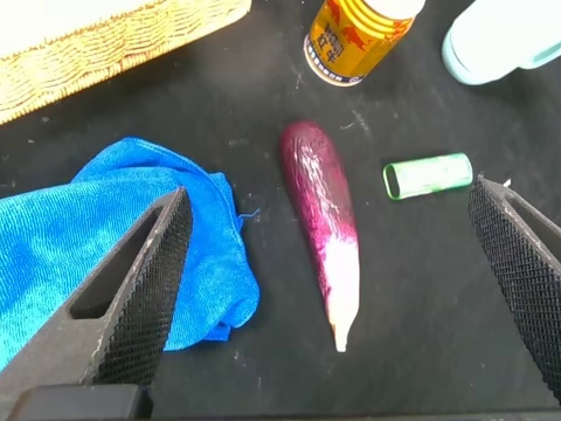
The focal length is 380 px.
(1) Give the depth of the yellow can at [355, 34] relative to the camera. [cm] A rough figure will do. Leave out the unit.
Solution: 28
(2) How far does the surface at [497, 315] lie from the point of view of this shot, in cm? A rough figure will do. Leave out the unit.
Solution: 33
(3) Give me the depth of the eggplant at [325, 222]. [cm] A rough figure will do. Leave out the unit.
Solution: 27
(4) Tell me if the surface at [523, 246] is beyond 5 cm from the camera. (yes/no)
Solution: Yes
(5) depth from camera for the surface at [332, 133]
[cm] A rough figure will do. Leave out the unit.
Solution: 32
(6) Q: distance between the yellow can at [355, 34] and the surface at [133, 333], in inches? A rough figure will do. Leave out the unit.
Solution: 11
